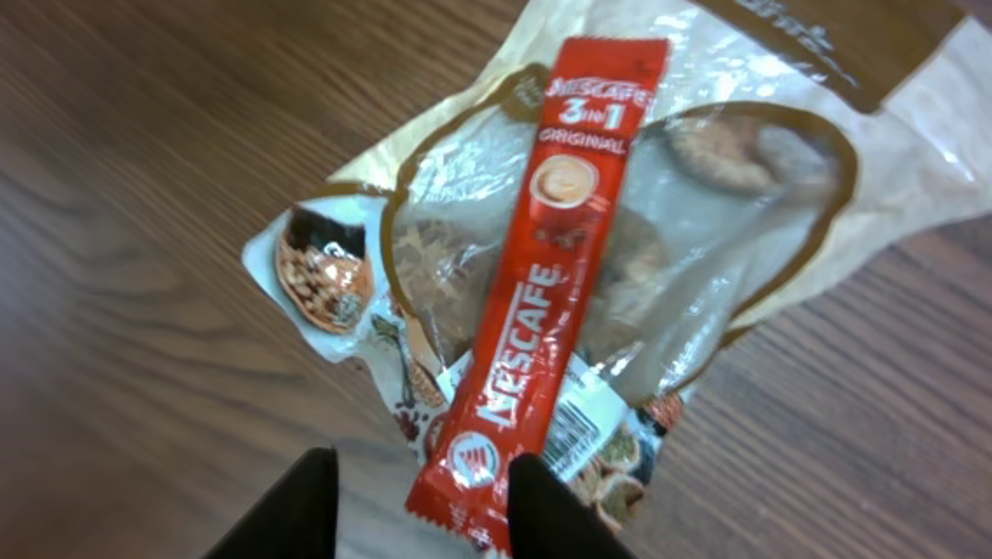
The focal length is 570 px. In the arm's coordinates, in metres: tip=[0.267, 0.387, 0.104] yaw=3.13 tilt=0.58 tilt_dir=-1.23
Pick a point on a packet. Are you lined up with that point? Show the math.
Packet: pixel (811, 151)
Going straight down, the gripper lands at: (485, 419)
Error right in the image ≈ 0.095 m
Error up in the image ≈ 0.078 m
Image right, in the arm's axes = (cos(yaw), sin(yaw)) = (cos(3.13), sin(3.13)) = (-1.000, 0.012)
Image up, in the arm's axes = (-sin(yaw), cos(yaw)) = (-0.012, -1.000)
Move = error right · image right + error up · image up = 0.095 · (-1.000, 0.012) + 0.078 · (-0.012, -1.000) = (-0.096, -0.077) m
Target = tip + move = (0.267, 0.387) + (-0.096, -0.077) = (0.171, 0.310) m
Length of the move = √((-0.096)² + (-0.077)²) = 0.123 m
Lined up (within 0.02 m)? 0.123 ≥ 0.02, so no
